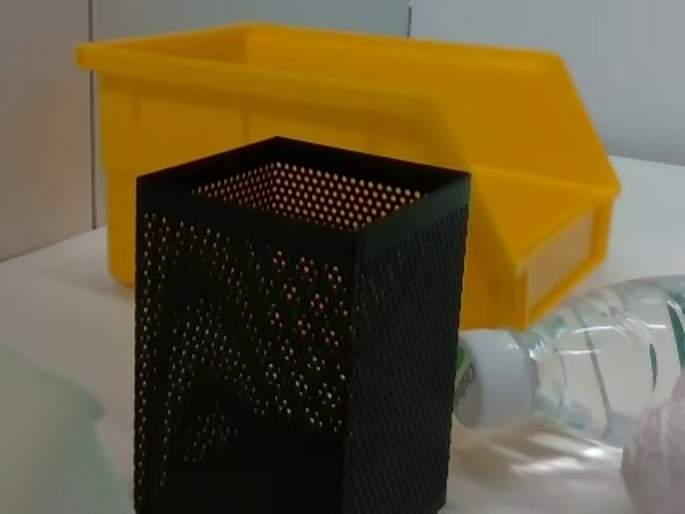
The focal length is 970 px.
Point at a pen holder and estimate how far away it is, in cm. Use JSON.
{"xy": [300, 340], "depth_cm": 24.4}
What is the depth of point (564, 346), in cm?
33.0
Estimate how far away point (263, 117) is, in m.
0.40
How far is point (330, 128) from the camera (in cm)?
37.8
